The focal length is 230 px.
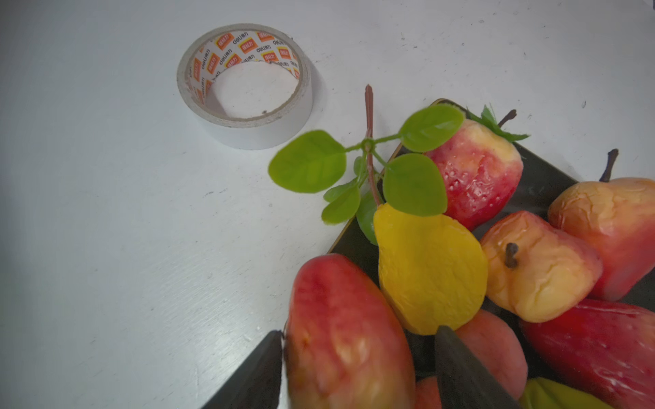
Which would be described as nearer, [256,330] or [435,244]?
[435,244]

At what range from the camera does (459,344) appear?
0.08 m

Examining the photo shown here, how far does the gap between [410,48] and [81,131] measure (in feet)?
0.94

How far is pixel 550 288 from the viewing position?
0.369 ft

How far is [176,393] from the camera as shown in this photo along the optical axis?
129mm

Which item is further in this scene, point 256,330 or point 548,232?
point 256,330

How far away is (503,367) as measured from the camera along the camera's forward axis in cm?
10.5

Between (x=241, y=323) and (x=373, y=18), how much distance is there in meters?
0.29

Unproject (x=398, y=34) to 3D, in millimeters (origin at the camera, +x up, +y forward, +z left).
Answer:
(170, 235, -56)

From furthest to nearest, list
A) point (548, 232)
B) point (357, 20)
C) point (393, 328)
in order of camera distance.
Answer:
point (357, 20), point (548, 232), point (393, 328)

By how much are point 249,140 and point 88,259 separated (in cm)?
12.4

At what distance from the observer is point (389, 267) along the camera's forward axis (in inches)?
4.46

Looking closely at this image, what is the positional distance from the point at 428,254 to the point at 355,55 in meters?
0.20

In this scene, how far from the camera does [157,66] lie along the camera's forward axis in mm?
197

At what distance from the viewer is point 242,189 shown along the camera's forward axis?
0.17 metres

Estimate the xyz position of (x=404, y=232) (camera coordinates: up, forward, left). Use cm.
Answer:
(-1.0, 11.2, -3.0)

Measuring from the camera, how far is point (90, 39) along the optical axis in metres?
0.20
